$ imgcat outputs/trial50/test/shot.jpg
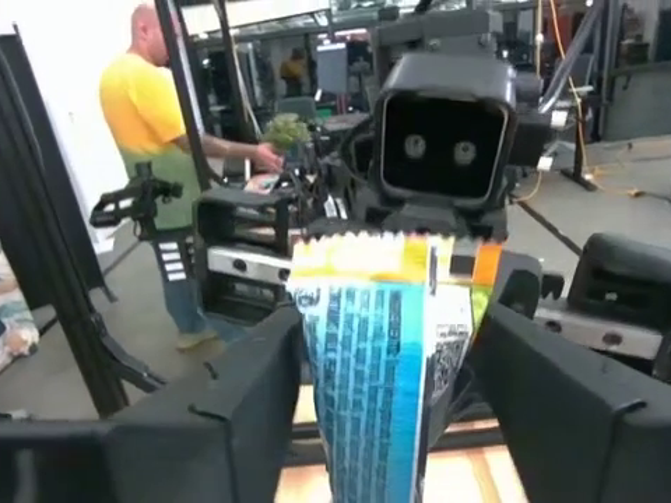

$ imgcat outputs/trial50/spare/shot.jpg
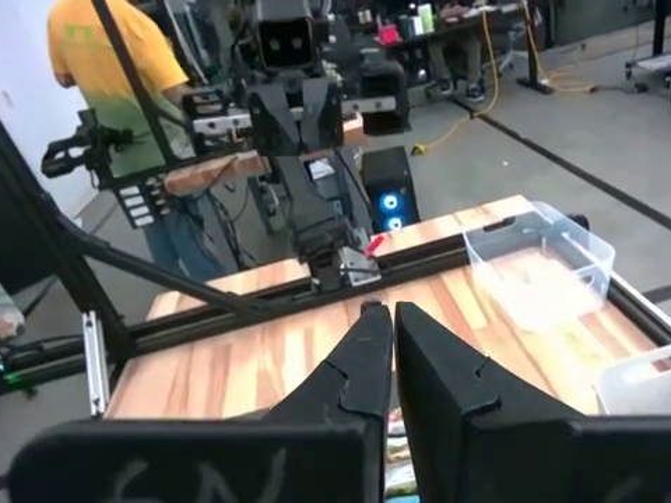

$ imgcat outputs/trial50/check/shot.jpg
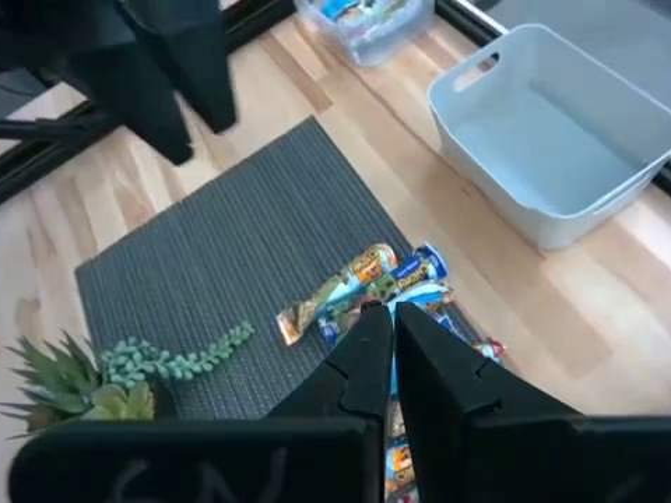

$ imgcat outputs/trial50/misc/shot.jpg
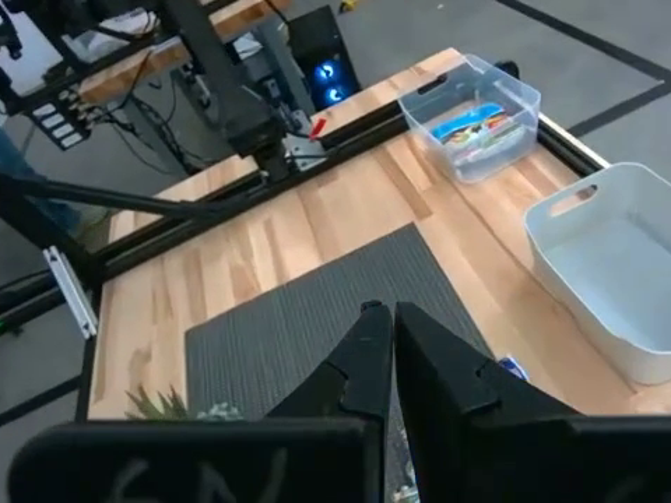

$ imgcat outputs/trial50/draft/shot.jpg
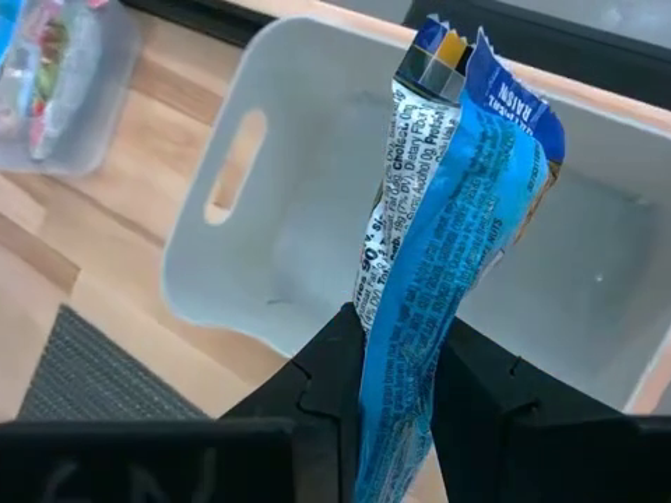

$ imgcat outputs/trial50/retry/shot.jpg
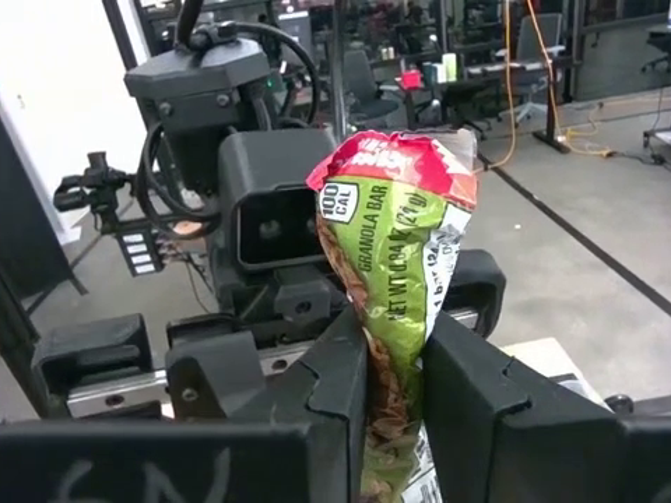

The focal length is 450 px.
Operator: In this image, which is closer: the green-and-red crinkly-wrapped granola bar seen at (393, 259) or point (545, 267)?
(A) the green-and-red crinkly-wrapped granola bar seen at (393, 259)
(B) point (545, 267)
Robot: A
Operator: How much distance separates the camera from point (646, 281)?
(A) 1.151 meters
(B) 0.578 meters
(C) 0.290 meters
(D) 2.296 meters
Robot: D
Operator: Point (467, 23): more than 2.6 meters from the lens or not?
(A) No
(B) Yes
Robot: B
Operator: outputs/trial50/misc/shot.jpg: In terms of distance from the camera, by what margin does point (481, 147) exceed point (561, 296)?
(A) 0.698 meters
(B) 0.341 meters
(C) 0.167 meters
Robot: C
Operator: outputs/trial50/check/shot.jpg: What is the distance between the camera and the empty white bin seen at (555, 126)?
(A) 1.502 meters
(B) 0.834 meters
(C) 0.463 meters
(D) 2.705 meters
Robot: C
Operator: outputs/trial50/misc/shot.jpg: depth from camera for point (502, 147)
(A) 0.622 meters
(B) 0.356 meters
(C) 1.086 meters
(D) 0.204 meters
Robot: A
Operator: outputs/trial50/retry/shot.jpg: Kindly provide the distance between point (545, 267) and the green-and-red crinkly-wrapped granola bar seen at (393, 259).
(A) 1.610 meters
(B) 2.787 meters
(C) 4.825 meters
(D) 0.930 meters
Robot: B
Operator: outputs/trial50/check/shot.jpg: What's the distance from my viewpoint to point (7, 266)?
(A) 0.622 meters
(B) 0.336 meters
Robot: A
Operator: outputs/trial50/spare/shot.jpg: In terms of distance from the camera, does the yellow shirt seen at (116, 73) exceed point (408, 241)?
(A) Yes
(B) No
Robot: A
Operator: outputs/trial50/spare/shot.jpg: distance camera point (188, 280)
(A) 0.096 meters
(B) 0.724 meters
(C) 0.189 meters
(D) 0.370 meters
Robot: B
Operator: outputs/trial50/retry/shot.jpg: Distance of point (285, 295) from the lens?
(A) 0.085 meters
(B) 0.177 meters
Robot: B
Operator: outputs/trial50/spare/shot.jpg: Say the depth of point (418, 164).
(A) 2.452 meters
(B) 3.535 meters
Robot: B
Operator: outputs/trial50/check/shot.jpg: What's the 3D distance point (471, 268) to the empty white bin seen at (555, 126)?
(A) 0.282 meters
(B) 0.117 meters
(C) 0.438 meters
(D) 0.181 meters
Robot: D
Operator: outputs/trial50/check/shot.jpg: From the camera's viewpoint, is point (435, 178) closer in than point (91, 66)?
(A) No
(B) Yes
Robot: A
